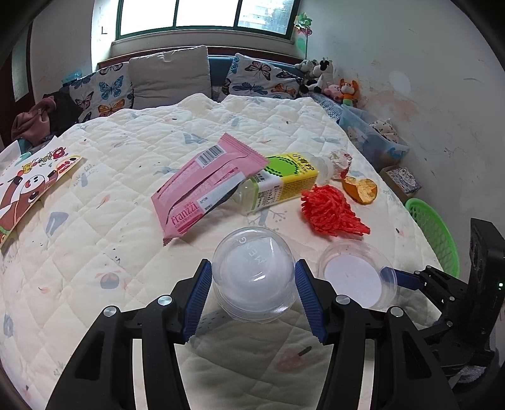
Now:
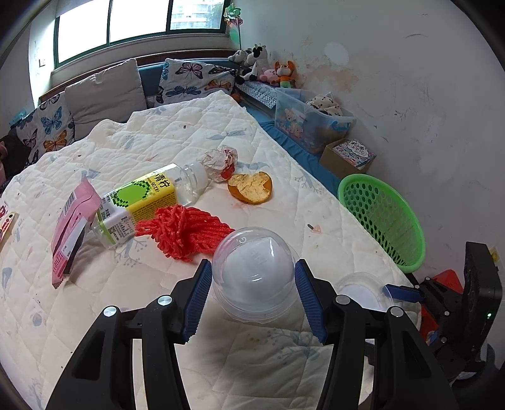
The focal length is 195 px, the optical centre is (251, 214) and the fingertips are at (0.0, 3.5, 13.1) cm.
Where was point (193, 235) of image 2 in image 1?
[342, 214]
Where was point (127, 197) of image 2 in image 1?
[277, 168]
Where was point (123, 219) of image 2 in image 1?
[275, 187]
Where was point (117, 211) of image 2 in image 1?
[272, 178]
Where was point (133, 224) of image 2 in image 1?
[278, 194]
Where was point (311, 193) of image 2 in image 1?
[395, 205]
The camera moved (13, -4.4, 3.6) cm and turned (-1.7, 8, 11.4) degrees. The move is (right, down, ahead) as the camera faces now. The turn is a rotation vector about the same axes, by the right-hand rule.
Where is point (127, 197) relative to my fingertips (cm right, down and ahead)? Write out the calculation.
Match in image 1: (277, 168)
Lens distortion: too large to triangulate
Depth by eye ≈ 18.9 cm
Right of the camera ≈ -14.3 cm
Down from the camera ≈ -2.0 cm
From the fingertips = (right, down, depth) - fingertips = (-14.3, -2.0, 18.9) - (0.0, 3.5, 13.1) = (-14.3, -5.5, 5.8) cm
If I closed now, would that point be between the fingertips? no
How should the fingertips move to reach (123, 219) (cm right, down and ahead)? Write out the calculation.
Match in image 1: (275, 187)
Lens distortion: too large to triangulate
Depth by eye ≈ 17.9 cm
Right of the camera ≈ -14.0 cm
Down from the camera ≈ 0.5 cm
From the fingertips = (right, down, depth) - fingertips = (-14.0, 0.5, 17.9) - (0.0, 3.5, 13.1) = (-14.0, -3.0, 4.8) cm
If I closed now, would that point be between the fingertips? no
